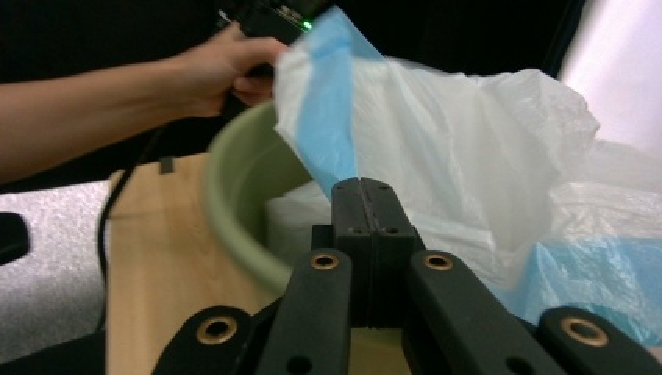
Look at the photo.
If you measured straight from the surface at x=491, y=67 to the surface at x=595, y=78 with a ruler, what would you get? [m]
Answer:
0.52 m
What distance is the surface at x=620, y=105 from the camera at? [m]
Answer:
1.46 m
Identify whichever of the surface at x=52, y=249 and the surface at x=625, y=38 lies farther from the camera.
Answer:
the surface at x=625, y=38
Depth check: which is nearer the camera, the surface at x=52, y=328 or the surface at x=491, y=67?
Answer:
the surface at x=52, y=328
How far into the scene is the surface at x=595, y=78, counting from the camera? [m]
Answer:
1.51 m
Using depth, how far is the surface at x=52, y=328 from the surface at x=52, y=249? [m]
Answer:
0.34 m
